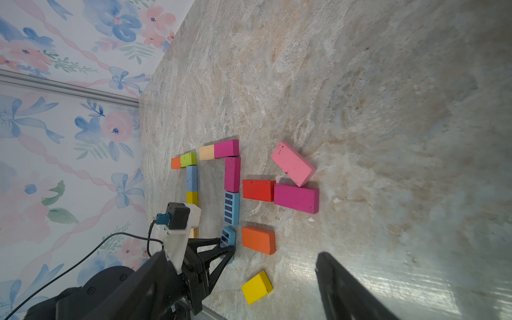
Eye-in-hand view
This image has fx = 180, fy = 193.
Tell me how far into the scene the orange block at pixel (258, 239) sits, measured from the camera. Answer: I'd estimate 28.8 cm.
Which one is more in the foreground, the magenta block at pixel (301, 199) or the green block at pixel (189, 159)? Answer: The magenta block is nearer.
Before I do anything, I need to know how wide the orange block at pixel (258, 239) is. Answer: My estimate is 3.5 cm.
The magenta block at pixel (301, 199), length end to end? Answer: Probably 6.3 cm.
need width of the magenta block at pixel (301, 199) Answer: Probably around 2.9 cm.
